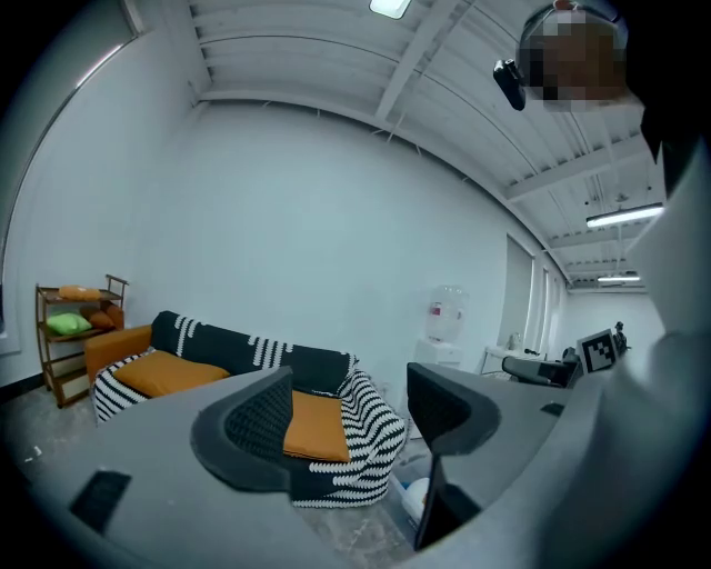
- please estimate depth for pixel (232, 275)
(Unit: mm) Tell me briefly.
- The camera is separated from pixel (232, 275) by 1027 mm.
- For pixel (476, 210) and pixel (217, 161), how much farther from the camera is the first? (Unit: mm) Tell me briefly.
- The additional distance from the camera to pixel (476, 210), beyond pixel (217, 161), is 678 mm.
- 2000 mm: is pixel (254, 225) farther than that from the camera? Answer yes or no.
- no
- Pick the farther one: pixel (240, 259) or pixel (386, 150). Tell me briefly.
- Seen from the camera, of pixel (240, 259) and pixel (386, 150) the further one is pixel (386, 150).
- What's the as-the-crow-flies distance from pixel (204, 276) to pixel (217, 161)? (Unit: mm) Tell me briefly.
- The segment joining pixel (204, 276) and pixel (217, 161) has a length of 990 mm.
